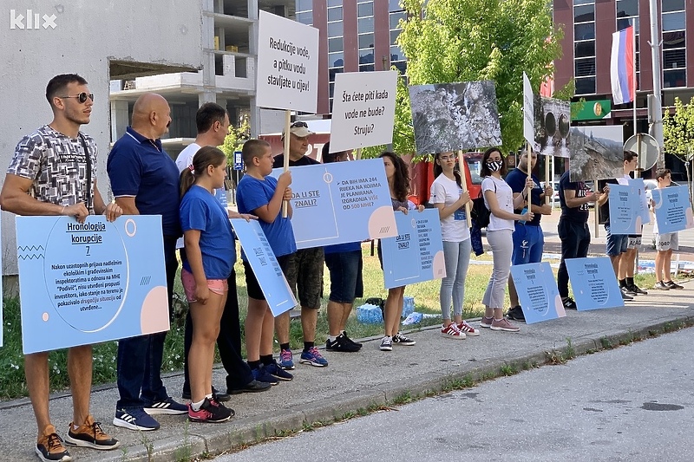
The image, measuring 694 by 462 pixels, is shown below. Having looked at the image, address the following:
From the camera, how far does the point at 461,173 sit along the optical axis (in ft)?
30.0

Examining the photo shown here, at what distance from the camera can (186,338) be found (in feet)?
20.5

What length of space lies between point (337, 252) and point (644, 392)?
2870mm

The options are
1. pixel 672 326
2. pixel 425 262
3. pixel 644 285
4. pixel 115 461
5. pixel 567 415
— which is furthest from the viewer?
pixel 644 285

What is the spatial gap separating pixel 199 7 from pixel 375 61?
49.3m

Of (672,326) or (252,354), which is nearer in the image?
(252,354)

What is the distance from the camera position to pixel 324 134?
41469mm

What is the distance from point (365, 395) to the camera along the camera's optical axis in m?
6.75

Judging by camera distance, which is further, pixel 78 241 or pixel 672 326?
pixel 672 326

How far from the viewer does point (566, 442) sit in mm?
5668

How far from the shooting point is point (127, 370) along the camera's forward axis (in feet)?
18.6

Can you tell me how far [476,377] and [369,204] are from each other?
5.93 feet

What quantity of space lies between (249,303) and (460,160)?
9.27ft

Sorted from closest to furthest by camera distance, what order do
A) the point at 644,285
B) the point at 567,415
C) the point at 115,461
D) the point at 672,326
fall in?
the point at 115,461
the point at 567,415
the point at 672,326
the point at 644,285

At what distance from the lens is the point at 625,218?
1252 cm

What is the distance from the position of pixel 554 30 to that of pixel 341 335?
22.9 meters

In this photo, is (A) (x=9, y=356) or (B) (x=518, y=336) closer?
(A) (x=9, y=356)

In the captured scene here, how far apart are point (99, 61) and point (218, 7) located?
46703 mm

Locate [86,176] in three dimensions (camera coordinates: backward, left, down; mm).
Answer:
(-5359, 1534, -322)

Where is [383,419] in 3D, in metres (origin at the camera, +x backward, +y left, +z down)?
(-6.44, -0.25, 1.33)

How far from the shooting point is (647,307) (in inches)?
465

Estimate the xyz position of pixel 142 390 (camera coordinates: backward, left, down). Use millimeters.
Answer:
(-6172, 1384, 1082)

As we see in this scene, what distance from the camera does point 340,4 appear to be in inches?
2386
